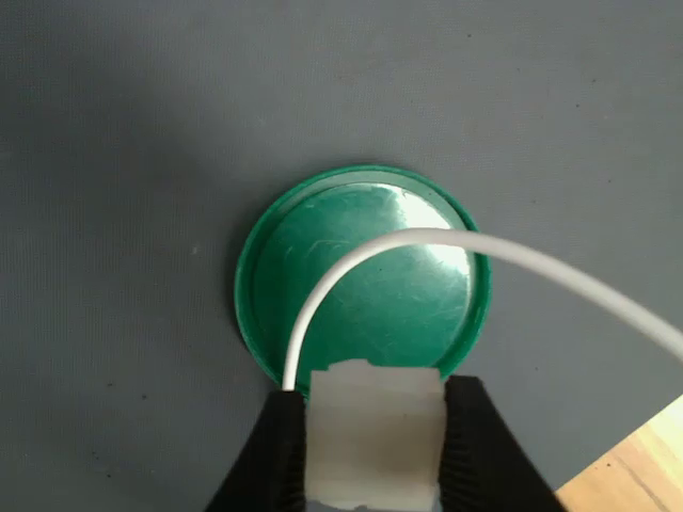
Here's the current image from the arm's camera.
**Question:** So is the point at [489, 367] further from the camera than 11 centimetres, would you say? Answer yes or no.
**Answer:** Yes.

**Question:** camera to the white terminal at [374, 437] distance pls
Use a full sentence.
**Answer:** The estimated depth of the white terminal at [374, 437] from the camera is 11.6 centimetres.

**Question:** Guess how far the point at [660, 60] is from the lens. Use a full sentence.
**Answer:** The depth at the point at [660, 60] is 20.9 centimetres.

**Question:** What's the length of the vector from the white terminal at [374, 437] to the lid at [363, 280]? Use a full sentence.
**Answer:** Taking depth into account, the white terminal at [374, 437] and the lid at [363, 280] are 10.9 centimetres apart.

